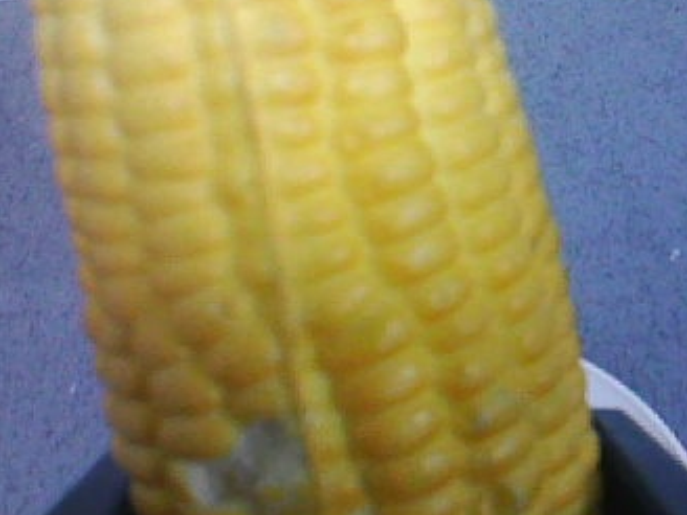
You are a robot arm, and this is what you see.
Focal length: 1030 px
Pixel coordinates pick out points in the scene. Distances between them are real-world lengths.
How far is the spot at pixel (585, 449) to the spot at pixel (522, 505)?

around 0.011 meters

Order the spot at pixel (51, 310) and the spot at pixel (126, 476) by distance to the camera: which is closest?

the spot at pixel (126, 476)

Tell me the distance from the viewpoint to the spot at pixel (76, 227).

around 0.094 meters

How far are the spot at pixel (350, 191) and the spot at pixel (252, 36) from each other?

around 0.015 meters

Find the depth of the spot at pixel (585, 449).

around 0.103 meters

